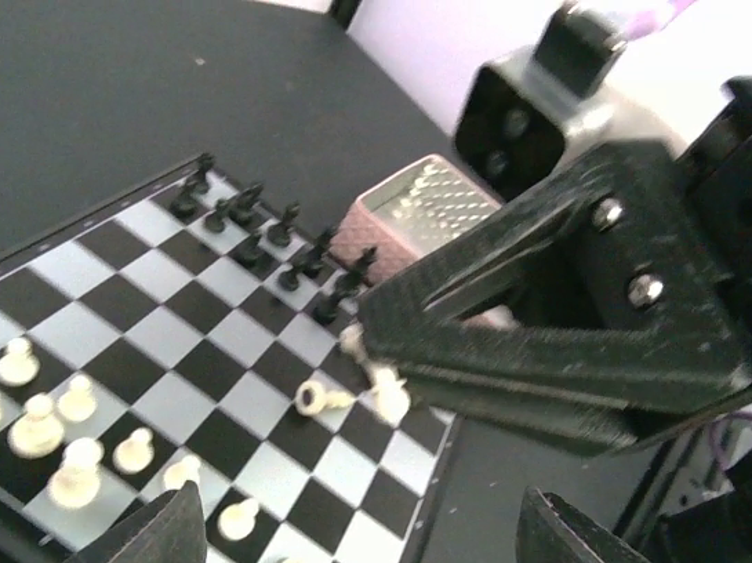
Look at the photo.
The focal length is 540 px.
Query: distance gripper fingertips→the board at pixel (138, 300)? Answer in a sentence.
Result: Right now, the board at pixel (138, 300) is 25.0 centimeters from the gripper tips.
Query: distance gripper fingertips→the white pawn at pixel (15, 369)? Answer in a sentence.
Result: Right now, the white pawn at pixel (15, 369) is 21.5 centimeters from the gripper tips.
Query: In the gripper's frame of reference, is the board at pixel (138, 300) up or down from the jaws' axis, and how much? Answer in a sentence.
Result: The TCP, moving up or down in the tool frame to center on the board at pixel (138, 300), needs to go 4.3 centimeters down.
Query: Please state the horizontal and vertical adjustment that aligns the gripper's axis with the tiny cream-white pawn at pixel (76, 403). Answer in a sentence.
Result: The sideways and vertical offset from the gripper's axis to the tiny cream-white pawn at pixel (76, 403) is 13.1 centimeters to the left and 6.3 centimeters down.
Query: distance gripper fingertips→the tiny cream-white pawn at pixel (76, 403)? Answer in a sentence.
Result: Right now, the tiny cream-white pawn at pixel (76, 403) is 19.7 centimeters from the gripper tips.
